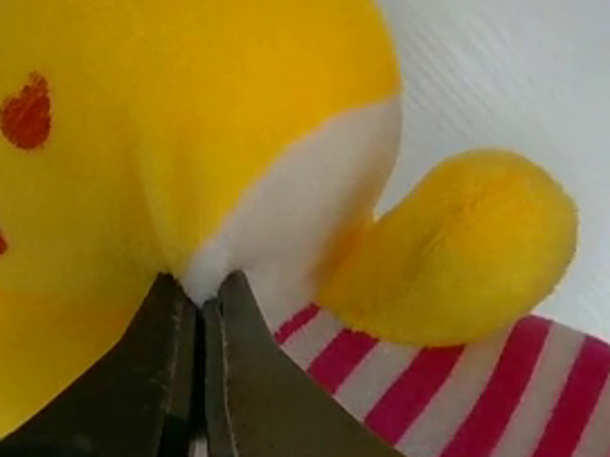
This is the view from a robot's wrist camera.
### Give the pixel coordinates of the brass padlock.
I don't see the brass padlock anywhere in the frame.

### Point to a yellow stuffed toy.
(140,91)

